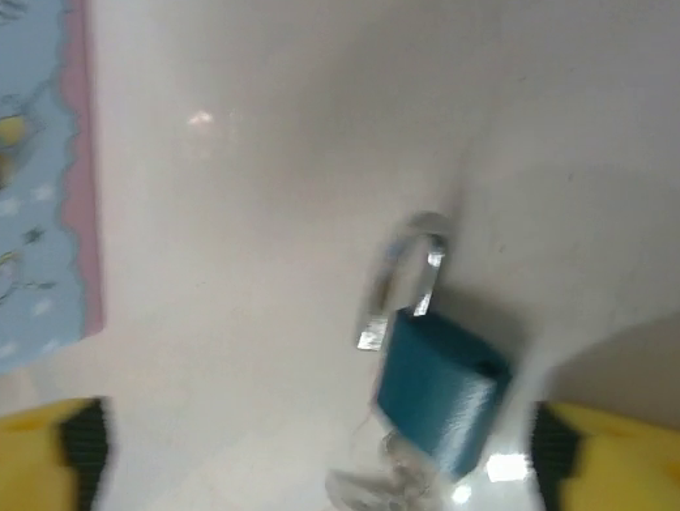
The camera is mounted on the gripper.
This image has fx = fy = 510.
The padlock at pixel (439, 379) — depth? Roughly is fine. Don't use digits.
ten centimetres
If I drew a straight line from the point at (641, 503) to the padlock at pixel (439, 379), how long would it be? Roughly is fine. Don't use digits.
four centimetres
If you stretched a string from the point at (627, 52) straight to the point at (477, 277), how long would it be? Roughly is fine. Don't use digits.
four centimetres
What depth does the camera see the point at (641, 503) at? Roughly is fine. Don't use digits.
seven centimetres
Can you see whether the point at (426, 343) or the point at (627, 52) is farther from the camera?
the point at (426, 343)
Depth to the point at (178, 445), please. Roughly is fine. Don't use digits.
twenty centimetres
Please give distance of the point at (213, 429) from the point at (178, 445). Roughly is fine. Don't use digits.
three centimetres
